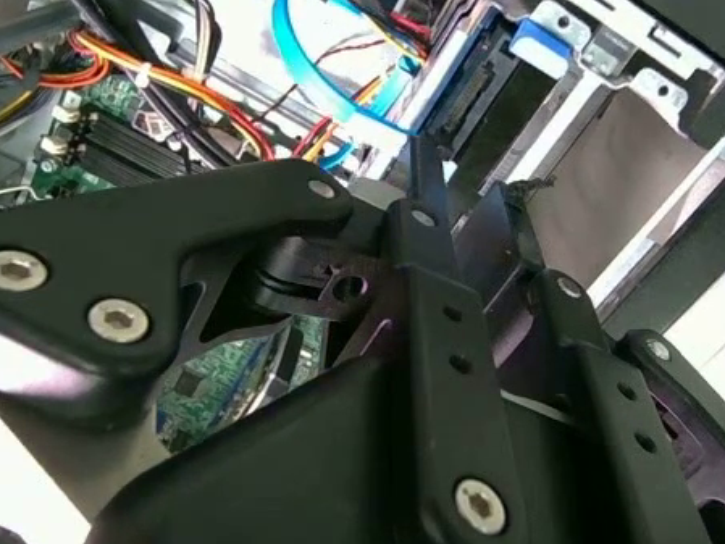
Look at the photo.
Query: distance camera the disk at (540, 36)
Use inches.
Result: I'd estimate 6.7in.
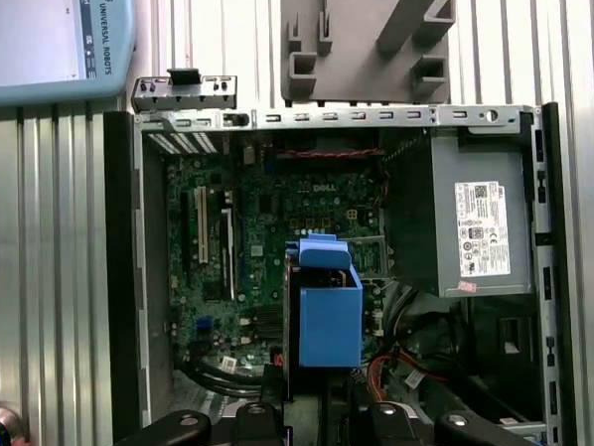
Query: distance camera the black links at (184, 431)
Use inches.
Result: I'd estimate 3.9in.
